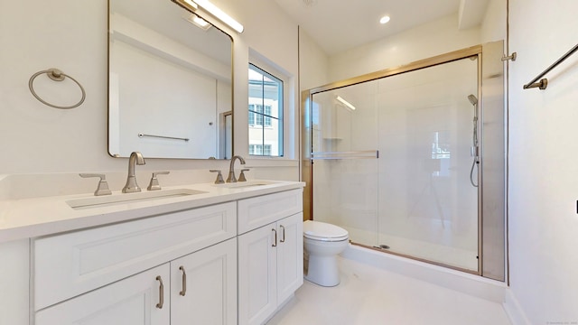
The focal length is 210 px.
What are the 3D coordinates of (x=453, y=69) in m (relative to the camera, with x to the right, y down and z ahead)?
(1.61, -0.90, 2.07)

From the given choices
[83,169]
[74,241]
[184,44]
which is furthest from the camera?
[184,44]

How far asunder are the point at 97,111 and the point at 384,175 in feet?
8.61

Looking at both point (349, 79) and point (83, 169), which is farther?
point (349, 79)

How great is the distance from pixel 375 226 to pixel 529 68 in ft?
6.36

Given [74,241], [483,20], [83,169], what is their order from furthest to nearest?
[483,20] > [83,169] > [74,241]

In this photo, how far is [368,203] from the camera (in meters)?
2.66

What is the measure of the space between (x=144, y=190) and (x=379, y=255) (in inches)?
76.0

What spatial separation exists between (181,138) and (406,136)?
234 centimetres

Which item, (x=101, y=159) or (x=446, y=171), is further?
(x=446, y=171)

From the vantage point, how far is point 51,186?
881 mm

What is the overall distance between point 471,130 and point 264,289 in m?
2.39

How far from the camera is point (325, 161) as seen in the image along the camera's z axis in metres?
2.69

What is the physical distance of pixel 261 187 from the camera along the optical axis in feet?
4.08

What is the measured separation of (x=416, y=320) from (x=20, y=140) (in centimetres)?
216

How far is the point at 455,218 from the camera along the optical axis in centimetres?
221

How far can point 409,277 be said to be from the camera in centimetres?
178

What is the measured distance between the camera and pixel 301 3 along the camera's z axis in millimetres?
2041

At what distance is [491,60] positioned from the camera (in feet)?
5.02

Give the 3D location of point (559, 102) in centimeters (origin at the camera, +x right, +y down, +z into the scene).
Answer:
(113, -25, 89)

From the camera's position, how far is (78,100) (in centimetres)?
95

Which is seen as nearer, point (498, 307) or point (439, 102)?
point (498, 307)

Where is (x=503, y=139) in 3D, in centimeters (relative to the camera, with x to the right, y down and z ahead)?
(148, -16, 147)
